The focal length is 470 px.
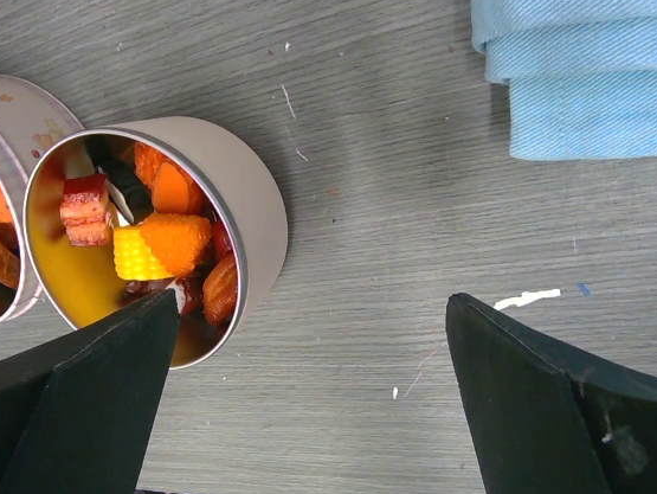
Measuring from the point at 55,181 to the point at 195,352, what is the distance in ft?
0.34

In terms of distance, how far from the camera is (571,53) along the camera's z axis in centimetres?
15.0

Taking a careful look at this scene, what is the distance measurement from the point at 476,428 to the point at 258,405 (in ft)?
0.67

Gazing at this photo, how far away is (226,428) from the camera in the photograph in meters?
0.32

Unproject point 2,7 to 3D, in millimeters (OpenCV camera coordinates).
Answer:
(-180, -132, 250)

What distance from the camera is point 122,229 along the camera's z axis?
0.23m

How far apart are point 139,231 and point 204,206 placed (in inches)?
1.45

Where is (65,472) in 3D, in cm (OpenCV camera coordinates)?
(-4.9, 4.2, 8.4)

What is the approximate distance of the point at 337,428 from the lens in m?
0.29

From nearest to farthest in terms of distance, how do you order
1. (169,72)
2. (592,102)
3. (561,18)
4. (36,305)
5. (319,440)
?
(561,18), (592,102), (169,72), (319,440), (36,305)

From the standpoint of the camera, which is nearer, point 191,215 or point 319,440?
point 191,215

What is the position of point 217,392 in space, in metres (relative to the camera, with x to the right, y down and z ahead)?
(-0.074, 0.096, 0.305)

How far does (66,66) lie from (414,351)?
247 mm

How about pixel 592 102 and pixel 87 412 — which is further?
pixel 592 102

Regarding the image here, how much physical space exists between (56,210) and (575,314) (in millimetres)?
256

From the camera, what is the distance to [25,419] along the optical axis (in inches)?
2.84

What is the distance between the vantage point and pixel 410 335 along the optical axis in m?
0.25

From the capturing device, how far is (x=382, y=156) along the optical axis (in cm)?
22.2

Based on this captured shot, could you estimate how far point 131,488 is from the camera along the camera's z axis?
11.4 cm

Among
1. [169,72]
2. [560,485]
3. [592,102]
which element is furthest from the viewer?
[169,72]

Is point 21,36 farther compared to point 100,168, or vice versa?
point 21,36

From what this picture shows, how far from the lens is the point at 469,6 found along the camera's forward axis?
0.19m

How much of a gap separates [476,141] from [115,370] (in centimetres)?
17.2
